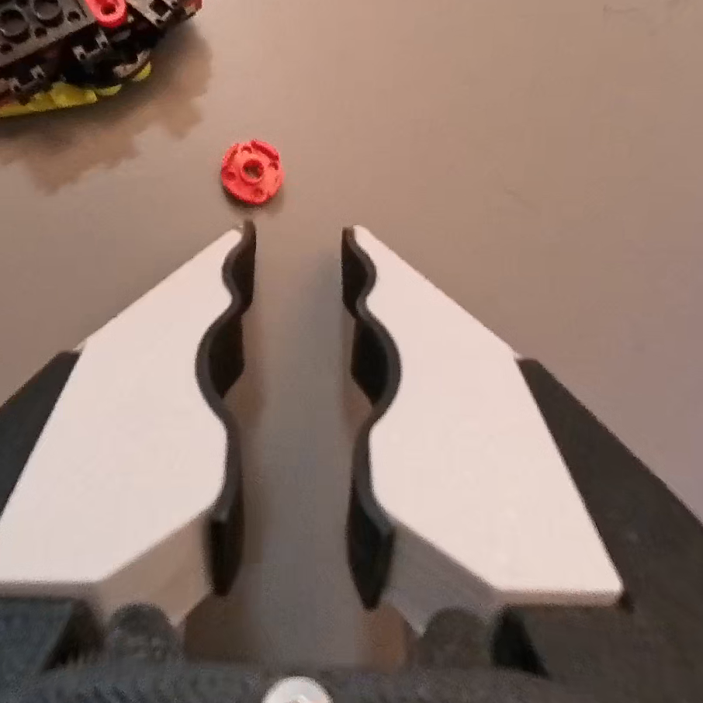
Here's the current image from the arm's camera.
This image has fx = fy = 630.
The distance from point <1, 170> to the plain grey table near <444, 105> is 11.7 cm.
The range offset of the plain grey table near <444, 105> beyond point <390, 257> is 5.3 cm.
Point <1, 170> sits 14.1 cm from the camera.
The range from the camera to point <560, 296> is 18.0 cm.
